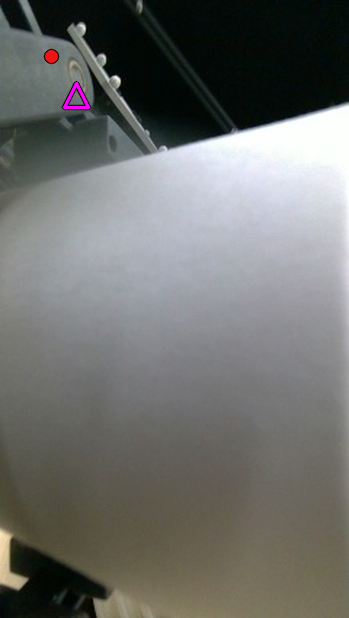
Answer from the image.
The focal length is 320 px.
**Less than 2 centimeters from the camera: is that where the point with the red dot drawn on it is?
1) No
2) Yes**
1

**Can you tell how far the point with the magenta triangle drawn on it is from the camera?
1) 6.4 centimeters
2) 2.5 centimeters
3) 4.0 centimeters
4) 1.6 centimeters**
1

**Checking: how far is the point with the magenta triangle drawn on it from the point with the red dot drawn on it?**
0.8 centimeters

